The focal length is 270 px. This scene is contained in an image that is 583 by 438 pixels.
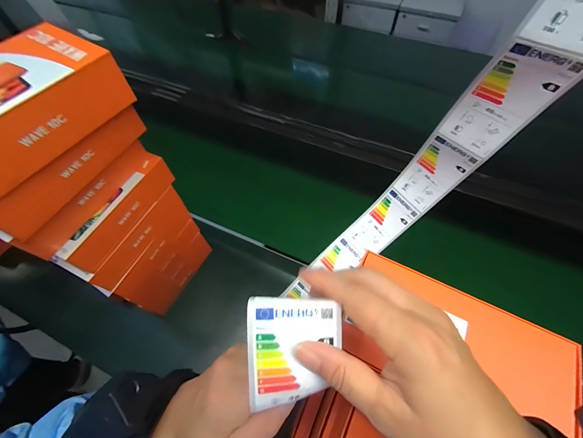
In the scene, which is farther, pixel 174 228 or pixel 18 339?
pixel 18 339

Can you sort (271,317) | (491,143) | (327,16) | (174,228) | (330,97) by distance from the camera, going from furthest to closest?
(330,97), (327,16), (174,228), (491,143), (271,317)

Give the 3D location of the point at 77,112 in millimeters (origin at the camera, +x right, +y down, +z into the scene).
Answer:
(-207, -103, 257)

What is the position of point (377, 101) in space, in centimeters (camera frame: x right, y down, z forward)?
(69.6, -94.8, 215.0)

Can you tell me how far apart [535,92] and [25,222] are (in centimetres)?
46.0

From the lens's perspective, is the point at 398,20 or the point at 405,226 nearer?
the point at 405,226

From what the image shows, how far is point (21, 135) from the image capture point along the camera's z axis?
9.07 inches

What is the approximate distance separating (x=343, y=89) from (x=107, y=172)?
7.336ft

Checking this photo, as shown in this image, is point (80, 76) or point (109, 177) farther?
point (109, 177)

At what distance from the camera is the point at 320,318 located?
0.498 feet

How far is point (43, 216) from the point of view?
0.919 feet

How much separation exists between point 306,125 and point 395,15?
5.144 feet

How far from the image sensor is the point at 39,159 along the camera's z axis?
25.1 cm

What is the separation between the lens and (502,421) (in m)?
0.12

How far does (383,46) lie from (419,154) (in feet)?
6.77

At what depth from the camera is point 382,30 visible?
193.4cm

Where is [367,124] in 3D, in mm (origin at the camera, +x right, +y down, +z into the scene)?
(647, -803, 2258)

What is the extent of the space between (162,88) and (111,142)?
78.8 centimetres

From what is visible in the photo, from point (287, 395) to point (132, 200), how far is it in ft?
1.16

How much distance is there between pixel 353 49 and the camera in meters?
2.01

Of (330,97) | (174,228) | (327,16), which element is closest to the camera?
(174,228)

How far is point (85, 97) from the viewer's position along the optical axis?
0.26m

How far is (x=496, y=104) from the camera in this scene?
8.44 inches
